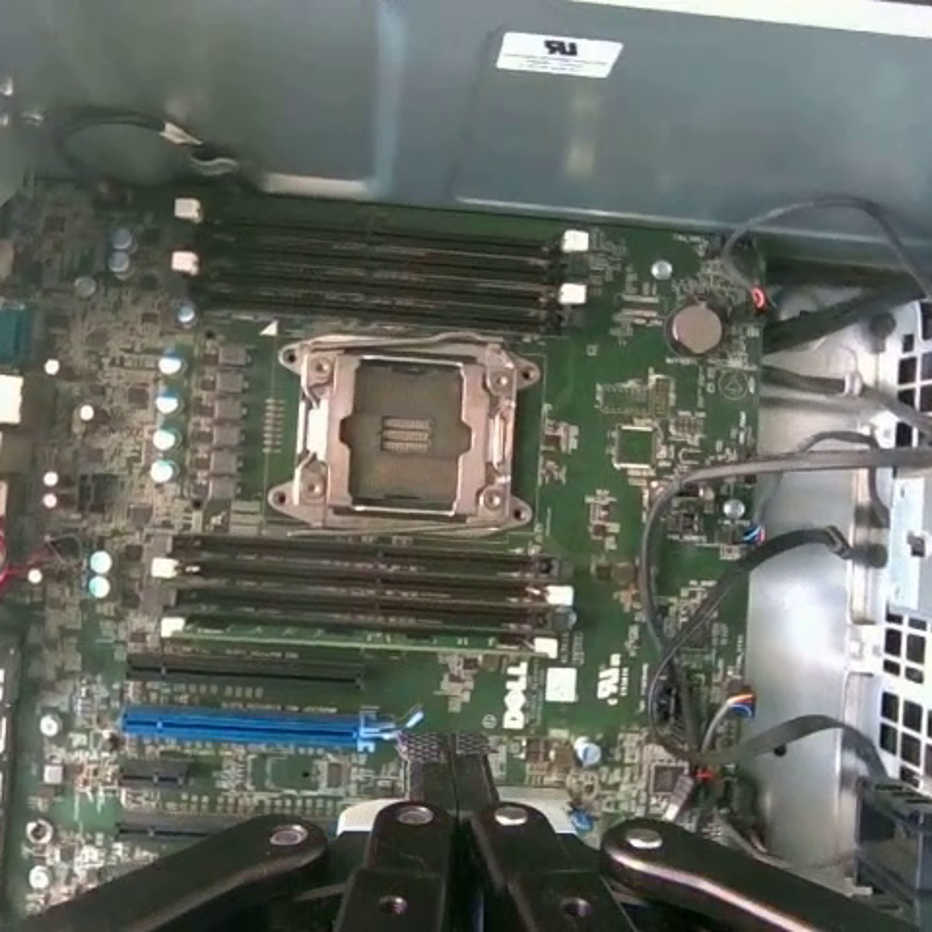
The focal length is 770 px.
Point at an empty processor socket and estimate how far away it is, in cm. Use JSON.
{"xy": [399, 432], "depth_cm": 30.3}
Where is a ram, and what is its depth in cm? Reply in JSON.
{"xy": [350, 628], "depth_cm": 30.0}
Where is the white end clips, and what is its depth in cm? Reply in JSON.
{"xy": [558, 599], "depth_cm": 29.0}
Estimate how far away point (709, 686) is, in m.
0.308
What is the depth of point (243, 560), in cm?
29.9
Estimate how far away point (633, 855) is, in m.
0.090
